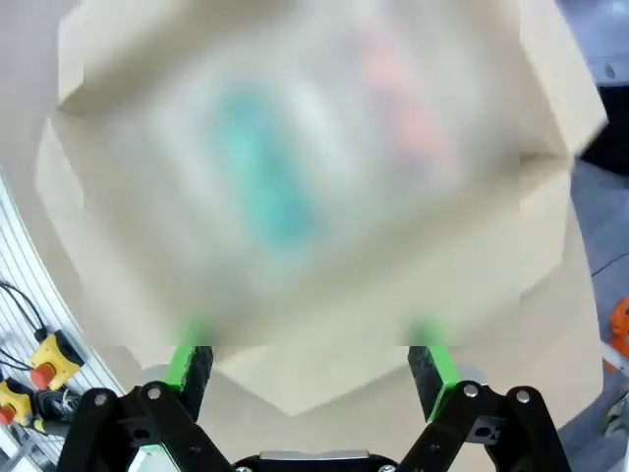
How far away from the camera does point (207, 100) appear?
1.019 ft

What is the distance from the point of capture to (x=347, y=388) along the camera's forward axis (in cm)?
32.8

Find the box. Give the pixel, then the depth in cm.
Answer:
(314, 178), 33.2 cm

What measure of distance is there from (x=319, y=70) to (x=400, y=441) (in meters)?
0.45

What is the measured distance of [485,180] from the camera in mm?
327

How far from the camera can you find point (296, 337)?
0.27 metres

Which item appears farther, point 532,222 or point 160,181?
point 160,181

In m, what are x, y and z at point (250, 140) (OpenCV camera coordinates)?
(-0.061, -0.096, 0.321)

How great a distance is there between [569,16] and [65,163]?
176.5cm

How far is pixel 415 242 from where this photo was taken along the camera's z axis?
0.30m

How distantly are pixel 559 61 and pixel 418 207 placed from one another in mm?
207

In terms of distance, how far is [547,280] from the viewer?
14.36 inches

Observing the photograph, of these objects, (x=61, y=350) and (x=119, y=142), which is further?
(x=61, y=350)

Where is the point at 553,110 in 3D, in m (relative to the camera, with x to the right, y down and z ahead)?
(0.198, -0.109, 0.234)

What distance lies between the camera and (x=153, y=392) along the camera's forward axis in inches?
3.57

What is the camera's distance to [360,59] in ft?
1.00

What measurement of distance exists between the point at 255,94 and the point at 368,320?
0.743ft

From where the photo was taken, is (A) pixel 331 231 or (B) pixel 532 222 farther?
(A) pixel 331 231
